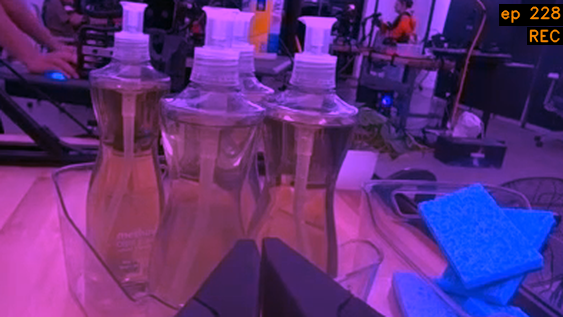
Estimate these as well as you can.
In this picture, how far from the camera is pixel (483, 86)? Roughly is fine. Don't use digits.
four hundred eighty-nine centimetres

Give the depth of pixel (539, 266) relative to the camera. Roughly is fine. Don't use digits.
forty-one centimetres

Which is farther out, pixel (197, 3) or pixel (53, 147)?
pixel (53, 147)

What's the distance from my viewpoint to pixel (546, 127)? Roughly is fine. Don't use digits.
five hundred forty-one centimetres

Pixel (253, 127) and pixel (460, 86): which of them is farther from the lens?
pixel (460, 86)

